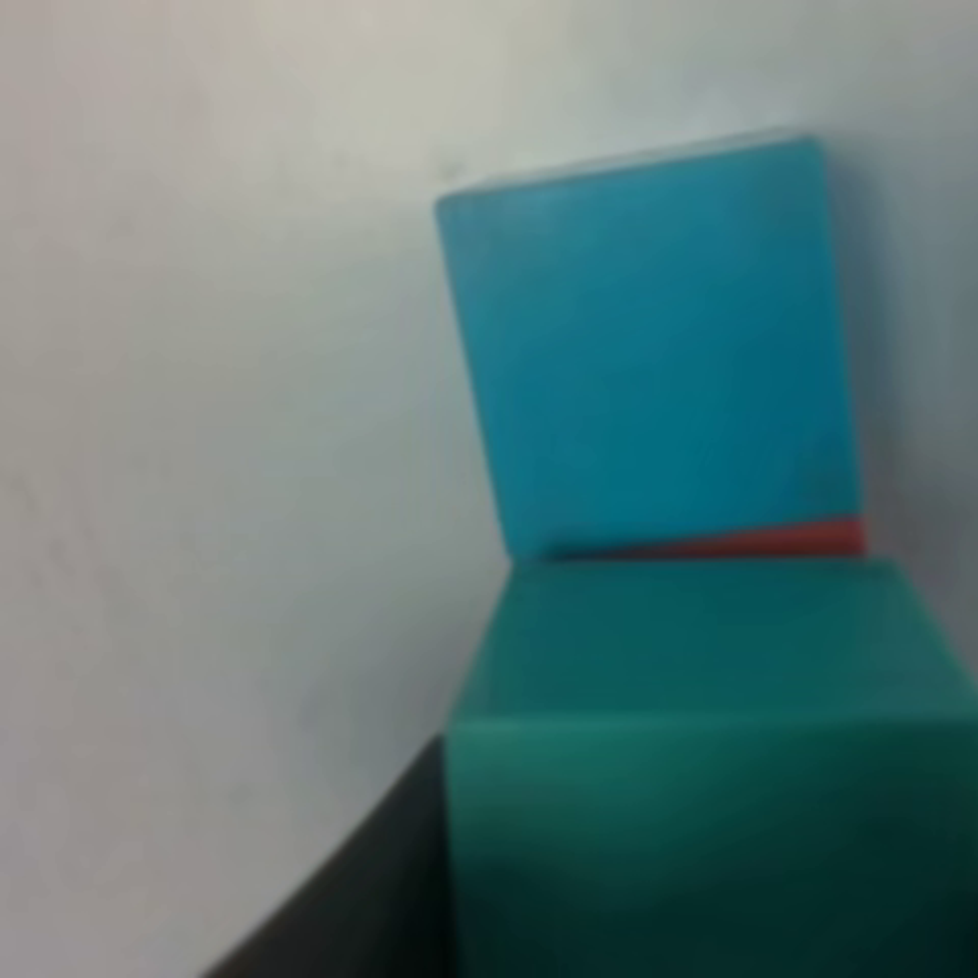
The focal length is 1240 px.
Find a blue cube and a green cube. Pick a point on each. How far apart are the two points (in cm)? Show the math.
Blue cube: at (648, 347), depth ~ 14.4 cm
Green cube: at (718, 775), depth ~ 11.4 cm
Gap across the image ~ 4.3 cm
Depth gap = 14.4 - 11.4 = 3.0 cm
Total distance = sqrt(gap across the image**2 + depth gap**2) = sqrt(4.3**2 + 3.0**2) = 5.2 cm
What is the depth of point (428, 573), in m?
0.18
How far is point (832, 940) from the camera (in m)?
0.12
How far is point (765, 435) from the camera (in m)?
0.15
